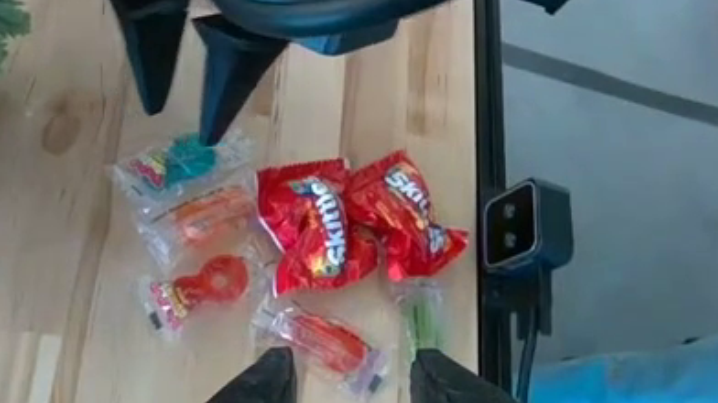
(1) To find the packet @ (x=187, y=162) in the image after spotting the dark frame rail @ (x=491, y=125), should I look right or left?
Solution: left
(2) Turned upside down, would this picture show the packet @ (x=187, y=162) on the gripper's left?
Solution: no
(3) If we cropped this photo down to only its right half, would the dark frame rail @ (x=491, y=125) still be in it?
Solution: yes
